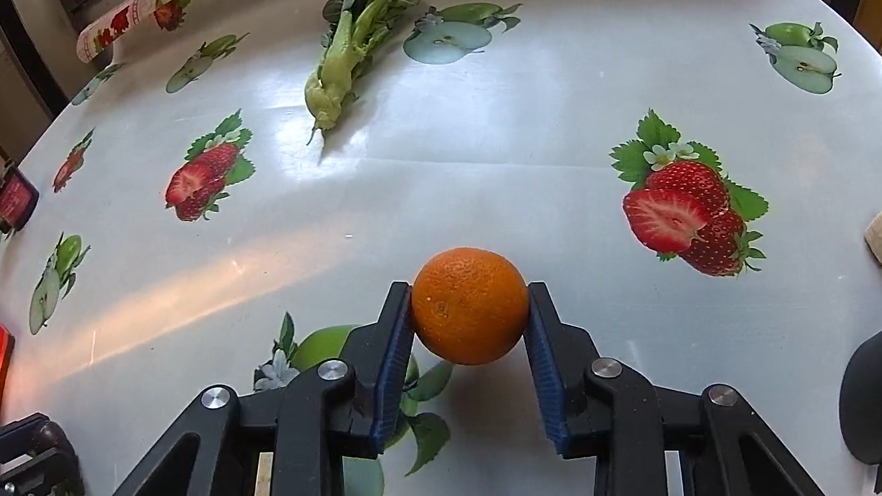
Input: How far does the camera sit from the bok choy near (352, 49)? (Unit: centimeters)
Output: I'd say 22.7 centimeters.
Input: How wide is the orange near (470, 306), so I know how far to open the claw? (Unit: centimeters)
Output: I'd say 3.3 centimeters.
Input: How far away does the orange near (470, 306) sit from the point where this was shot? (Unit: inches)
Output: 4.0 inches or so.
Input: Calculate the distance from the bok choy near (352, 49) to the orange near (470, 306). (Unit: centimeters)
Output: About 18.5 centimeters.
